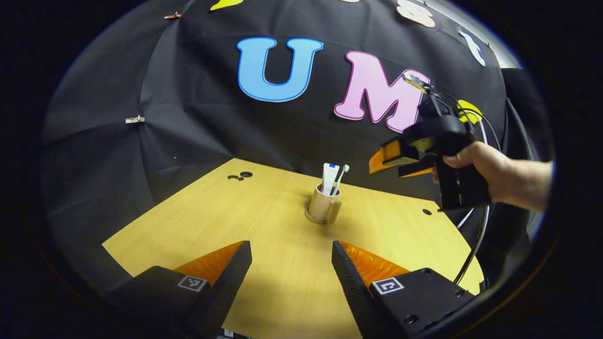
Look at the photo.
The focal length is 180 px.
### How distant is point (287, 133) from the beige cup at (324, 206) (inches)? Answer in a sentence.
From the beige cup at (324, 206) to point (287, 133) it is 14.6 inches.

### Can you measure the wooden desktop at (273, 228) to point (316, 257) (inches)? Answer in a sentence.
Measured point to point, the wooden desktop at (273, 228) and point (316, 257) are 5.6 inches apart.

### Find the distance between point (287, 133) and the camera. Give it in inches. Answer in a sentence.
Point (287, 133) has a depth from the camera of 26.7 inches.

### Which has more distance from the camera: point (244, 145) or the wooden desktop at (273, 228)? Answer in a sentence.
Of the wooden desktop at (273, 228) and point (244, 145), the one sitting further away is point (244, 145).

